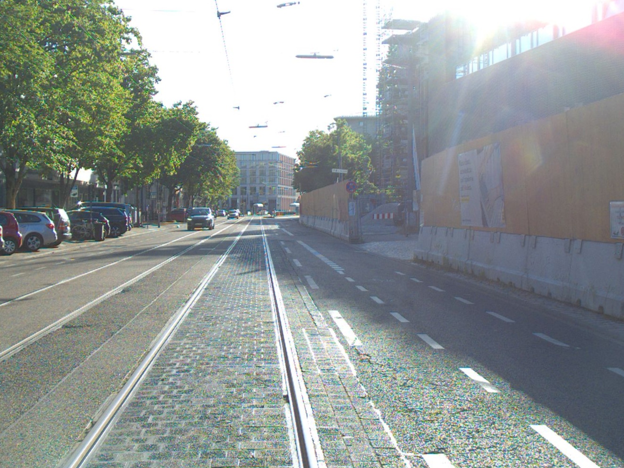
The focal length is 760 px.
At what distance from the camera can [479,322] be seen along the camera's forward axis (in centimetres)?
1013

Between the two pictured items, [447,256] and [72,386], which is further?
[447,256]

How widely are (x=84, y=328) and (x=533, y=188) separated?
866cm

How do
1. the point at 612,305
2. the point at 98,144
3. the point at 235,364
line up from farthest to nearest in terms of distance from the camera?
the point at 98,144 → the point at 612,305 → the point at 235,364

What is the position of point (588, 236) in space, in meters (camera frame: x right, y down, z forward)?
(4.37, 0.04, 12.14)

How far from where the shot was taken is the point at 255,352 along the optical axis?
8.13 meters

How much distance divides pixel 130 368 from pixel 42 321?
3641 millimetres

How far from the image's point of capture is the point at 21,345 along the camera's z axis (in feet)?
28.6

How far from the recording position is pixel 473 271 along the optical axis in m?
17.7

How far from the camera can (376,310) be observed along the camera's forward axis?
36.9 ft

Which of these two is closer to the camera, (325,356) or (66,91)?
(325,356)

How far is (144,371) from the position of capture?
23.6 ft

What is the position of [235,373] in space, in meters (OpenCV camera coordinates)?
(-0.71, 1.22, 7.03)

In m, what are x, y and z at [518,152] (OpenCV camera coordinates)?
(4.03, -1.51, 14.88)

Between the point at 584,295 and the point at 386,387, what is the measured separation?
653cm

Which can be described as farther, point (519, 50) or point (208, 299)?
point (519, 50)

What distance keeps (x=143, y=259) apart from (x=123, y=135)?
86.3 ft

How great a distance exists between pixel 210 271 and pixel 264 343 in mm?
10060

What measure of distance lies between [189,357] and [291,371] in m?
1.27

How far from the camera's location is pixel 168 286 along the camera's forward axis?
48.0 ft

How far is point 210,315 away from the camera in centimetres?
1104

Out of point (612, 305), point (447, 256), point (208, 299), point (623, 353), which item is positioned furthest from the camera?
point (447, 256)

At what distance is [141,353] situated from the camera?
26.5 ft
